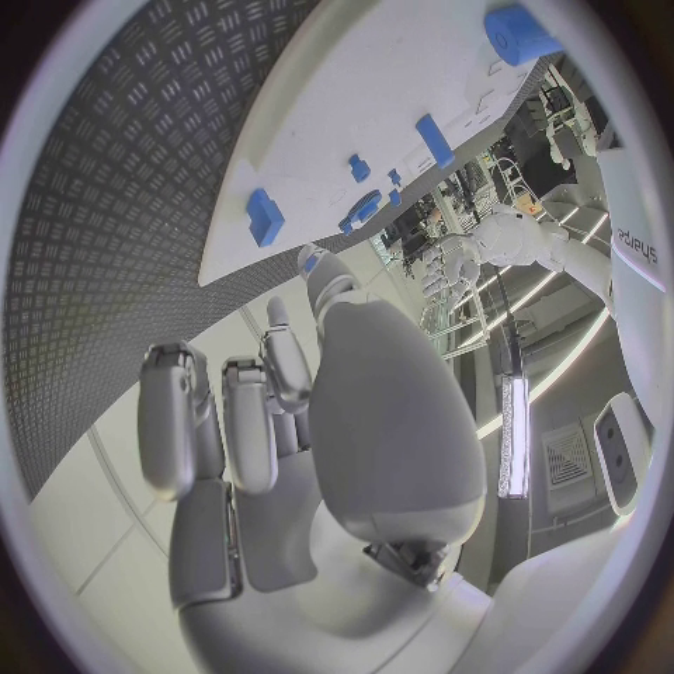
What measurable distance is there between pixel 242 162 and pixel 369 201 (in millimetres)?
231

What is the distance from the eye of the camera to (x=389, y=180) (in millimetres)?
253

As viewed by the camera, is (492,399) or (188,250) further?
(492,399)

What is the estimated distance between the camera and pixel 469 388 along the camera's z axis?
7.858 ft

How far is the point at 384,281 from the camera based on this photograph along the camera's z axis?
4.524ft

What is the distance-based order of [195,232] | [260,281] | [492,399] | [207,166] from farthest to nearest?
[492,399] > [260,281] > [195,232] > [207,166]

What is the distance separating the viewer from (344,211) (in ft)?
0.880

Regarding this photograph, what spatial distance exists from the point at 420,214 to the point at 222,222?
1.984 meters

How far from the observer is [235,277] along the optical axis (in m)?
0.216

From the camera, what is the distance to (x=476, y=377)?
95.94 inches

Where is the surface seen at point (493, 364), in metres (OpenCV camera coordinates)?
(2.446, 0.334, 2.235)

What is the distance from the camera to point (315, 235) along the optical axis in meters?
0.288

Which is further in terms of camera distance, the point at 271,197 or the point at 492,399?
the point at 492,399

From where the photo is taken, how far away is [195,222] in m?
0.096

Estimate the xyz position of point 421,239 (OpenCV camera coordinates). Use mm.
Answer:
(918, -783, 1697)

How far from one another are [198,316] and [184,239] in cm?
14.4

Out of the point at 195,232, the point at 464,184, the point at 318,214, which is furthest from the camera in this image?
the point at 464,184

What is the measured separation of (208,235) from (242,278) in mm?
126

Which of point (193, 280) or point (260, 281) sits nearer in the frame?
point (193, 280)

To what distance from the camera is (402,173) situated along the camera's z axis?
0.250 m

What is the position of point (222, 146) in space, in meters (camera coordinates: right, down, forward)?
(-0.054, -0.076, 0.068)

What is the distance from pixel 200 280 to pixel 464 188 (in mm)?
1012

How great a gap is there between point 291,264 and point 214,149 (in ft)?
0.952
